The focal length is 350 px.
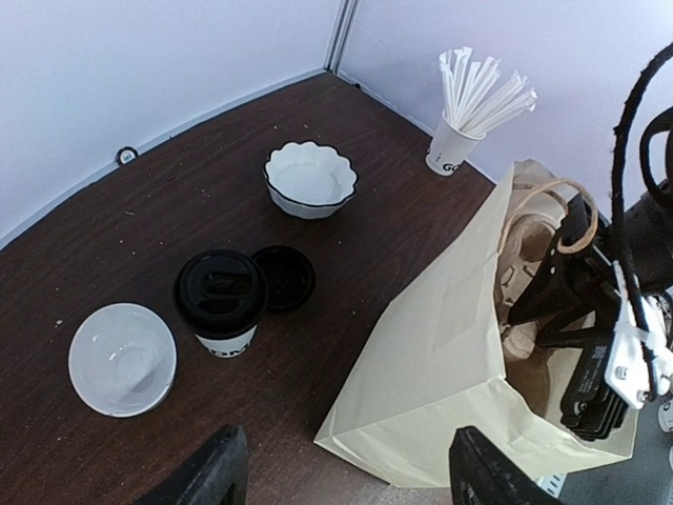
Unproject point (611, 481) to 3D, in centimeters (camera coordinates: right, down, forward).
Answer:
(43.3, 35.6, 38.8)

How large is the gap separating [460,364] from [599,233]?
0.120 m

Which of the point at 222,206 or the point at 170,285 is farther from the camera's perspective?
the point at 222,206

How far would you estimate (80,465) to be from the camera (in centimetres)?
26.3

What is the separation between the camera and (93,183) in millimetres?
449

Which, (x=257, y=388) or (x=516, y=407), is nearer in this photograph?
(x=516, y=407)

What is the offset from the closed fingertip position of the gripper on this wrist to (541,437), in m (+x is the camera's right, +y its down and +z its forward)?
(0.092, 0.030, 0.044)

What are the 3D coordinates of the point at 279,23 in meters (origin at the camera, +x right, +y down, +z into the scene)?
(-0.132, -0.472, 0.582)

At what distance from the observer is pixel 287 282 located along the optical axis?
441mm

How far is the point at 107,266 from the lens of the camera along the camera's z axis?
392mm

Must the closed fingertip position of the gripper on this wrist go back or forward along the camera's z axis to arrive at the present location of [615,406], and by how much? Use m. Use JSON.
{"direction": "forward", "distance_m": 0.034}

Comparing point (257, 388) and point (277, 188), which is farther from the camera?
point (277, 188)

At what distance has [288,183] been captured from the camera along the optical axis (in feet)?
1.735

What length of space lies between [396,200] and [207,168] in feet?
1.031

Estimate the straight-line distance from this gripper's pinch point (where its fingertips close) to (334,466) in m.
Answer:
0.303

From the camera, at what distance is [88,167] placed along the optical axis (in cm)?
45.7

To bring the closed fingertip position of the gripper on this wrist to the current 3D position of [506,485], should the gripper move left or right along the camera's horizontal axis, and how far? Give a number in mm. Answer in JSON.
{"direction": "right", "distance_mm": 33}

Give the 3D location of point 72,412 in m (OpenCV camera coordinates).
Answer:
(-0.306, 0.167, 0.290)

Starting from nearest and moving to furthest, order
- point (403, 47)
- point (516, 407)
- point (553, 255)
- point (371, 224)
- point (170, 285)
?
point (516, 407) < point (553, 255) < point (170, 285) < point (371, 224) < point (403, 47)

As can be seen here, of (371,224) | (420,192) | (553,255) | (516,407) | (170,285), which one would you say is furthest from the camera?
(420,192)

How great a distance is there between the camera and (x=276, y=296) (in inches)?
16.85

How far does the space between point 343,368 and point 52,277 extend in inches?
15.94

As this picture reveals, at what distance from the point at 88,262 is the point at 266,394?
29.3 centimetres

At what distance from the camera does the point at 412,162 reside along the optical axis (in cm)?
65.3

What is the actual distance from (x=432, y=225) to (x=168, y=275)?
41.0cm

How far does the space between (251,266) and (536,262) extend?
24.5cm

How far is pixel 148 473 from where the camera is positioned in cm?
28.6
